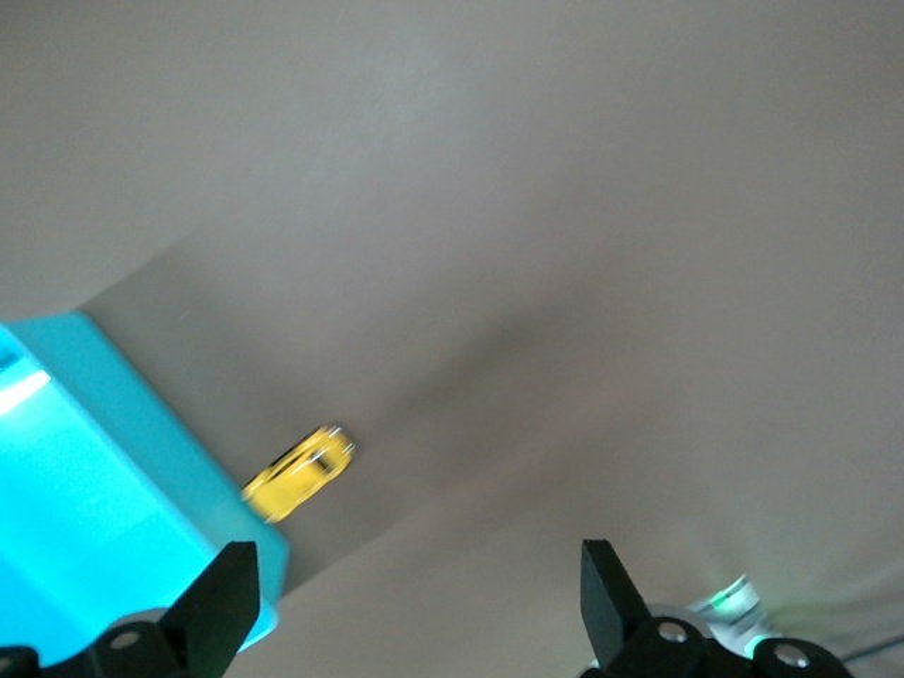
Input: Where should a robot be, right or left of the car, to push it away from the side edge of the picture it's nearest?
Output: left
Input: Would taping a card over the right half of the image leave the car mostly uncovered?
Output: yes
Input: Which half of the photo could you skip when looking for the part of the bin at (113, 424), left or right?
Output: right
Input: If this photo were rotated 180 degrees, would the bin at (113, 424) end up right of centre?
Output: yes
